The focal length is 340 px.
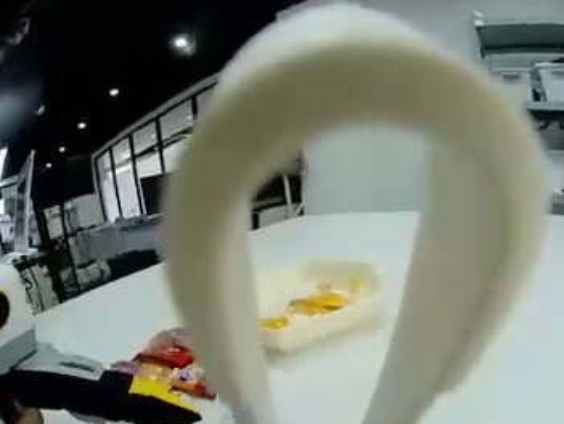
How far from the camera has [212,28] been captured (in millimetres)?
3260

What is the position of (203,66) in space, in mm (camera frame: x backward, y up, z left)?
(-4053, 1918, 1029)

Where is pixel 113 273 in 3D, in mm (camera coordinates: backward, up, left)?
(-2601, -459, 1442)

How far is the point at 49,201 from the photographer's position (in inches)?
87.44

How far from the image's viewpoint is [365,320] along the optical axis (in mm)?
341

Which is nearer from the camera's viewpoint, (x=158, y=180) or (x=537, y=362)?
(x=537, y=362)

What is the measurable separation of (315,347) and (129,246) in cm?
295.9

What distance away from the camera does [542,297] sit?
1.001 ft

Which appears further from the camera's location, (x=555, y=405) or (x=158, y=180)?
(x=158, y=180)

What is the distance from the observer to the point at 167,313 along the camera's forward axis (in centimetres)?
46.2

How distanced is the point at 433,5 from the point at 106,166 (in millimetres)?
5564

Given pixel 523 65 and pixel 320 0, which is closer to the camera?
pixel 523 65

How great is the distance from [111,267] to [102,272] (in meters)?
1.468

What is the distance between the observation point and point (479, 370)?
0.690ft

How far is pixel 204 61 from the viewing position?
12.922ft

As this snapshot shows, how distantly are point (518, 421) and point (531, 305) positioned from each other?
19.7cm

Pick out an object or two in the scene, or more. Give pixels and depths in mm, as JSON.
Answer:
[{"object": "snacks", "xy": [163, 360], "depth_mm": 289}, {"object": "tray", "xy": [302, 326], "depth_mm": 287}]

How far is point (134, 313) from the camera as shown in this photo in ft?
1.592
